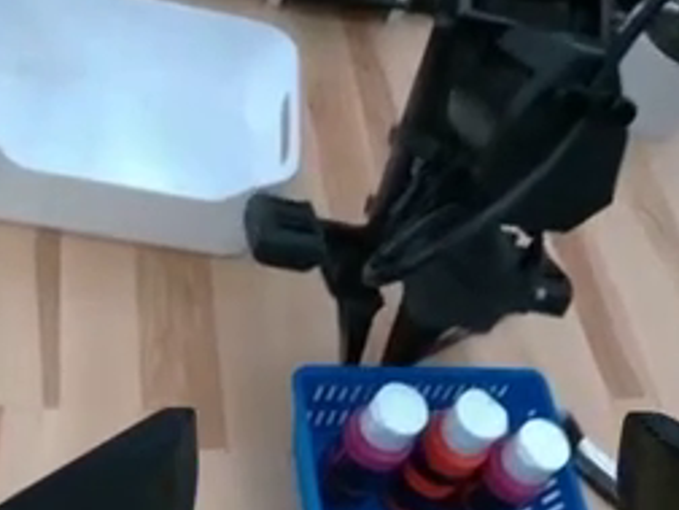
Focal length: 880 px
Let me know the depth of point column 92, row 222.

I'd say 0.52 m.

Let me know the depth of point column 66, row 341.

I'd say 0.49 m.

Let me know the depth of point column 181, row 184.

I'd say 0.58 m.

Let me know the depth of point column 30, row 354.

I'd say 0.48 m.

Let me know the depth of point column 656, row 263.

I'd say 0.69 m.

Let me know the depth of point column 44, row 487.

I'd say 0.08 m.

